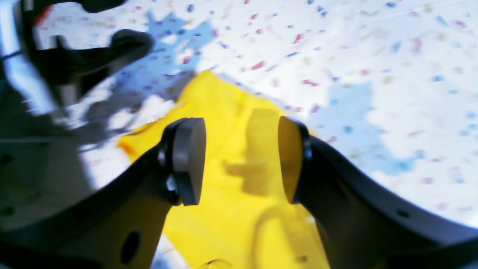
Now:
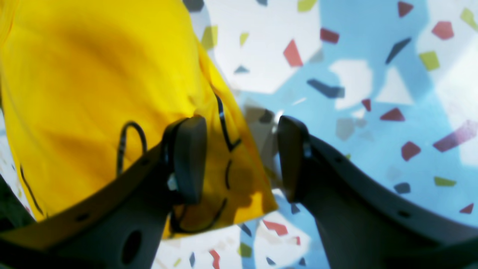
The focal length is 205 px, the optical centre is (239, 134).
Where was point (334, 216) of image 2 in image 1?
on the gripper
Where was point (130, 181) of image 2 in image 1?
on the gripper
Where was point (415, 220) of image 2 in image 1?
on the gripper
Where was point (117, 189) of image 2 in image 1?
on the gripper
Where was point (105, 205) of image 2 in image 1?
on the gripper
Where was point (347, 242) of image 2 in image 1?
on the gripper
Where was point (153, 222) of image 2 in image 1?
on the gripper
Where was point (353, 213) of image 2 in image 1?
on the gripper
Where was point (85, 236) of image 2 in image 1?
on the gripper
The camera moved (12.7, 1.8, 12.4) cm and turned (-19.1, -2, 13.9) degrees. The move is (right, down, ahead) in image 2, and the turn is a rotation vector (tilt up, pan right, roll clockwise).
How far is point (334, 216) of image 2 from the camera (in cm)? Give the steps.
Match in image 1: it moves with the camera, so can't triangulate
Depth by eye ≈ 7.1 cm
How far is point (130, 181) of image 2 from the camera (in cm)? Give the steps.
Match in image 1: it moves with the camera, so can't triangulate
Depth by eye ≈ 7.0 cm
